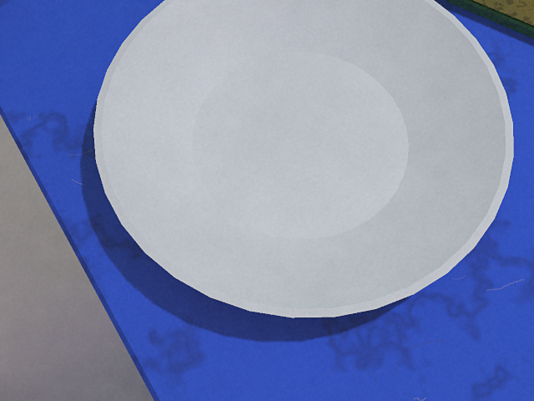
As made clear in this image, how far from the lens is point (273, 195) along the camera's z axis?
0.753ft

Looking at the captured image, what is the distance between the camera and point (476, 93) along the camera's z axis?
0.231 meters

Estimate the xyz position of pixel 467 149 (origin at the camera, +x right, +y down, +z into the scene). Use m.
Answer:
(0.079, -0.020, 0.224)

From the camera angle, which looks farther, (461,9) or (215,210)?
(461,9)

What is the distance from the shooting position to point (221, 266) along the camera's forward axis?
0.203 meters

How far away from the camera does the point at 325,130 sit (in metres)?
0.242

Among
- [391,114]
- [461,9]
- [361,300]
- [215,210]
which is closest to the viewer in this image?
[361,300]

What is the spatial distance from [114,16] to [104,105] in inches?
2.86

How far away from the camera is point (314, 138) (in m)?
0.241

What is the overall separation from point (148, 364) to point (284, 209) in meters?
0.078

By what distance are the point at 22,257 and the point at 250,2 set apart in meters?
0.906

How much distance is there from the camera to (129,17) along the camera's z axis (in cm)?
27.3

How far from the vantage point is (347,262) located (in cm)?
21.0

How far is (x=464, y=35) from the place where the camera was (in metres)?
0.237

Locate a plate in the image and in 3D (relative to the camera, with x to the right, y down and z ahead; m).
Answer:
(304,149), at (0.016, -0.022, 0.238)

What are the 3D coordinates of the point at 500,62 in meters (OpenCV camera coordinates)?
(0.108, -0.064, 0.262)

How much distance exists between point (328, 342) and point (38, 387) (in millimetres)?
865

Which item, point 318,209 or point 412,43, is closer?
point 318,209
